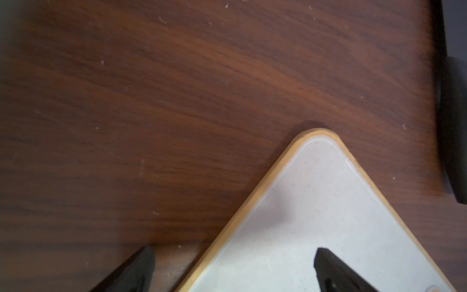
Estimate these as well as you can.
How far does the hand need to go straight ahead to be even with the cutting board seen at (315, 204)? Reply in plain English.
The fingertips would draw level with the cutting board seen at (315, 204) after a forward move of 1.2 inches.
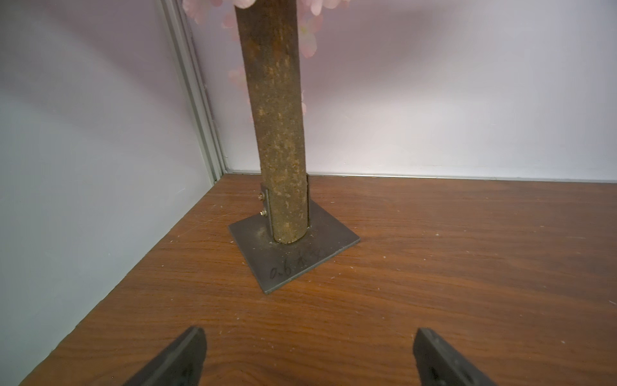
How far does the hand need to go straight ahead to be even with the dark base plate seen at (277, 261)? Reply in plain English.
The fingertips would draw level with the dark base plate seen at (277, 261) after a forward move of 5.5 inches.
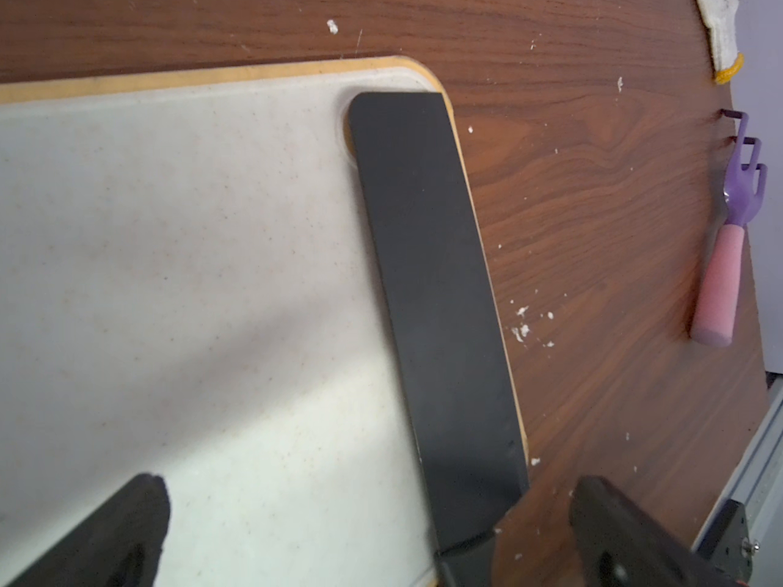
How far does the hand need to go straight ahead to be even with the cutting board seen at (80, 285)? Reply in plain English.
The fingertips would draw level with the cutting board seen at (80, 285) after a forward move of 1.2 inches.
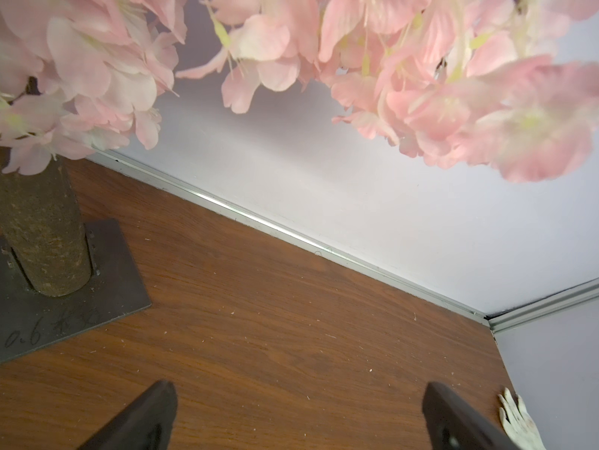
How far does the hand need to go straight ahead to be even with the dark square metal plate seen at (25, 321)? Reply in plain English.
The fingertips would draw level with the dark square metal plate seen at (25, 321) after a forward move of 5.4 inches.
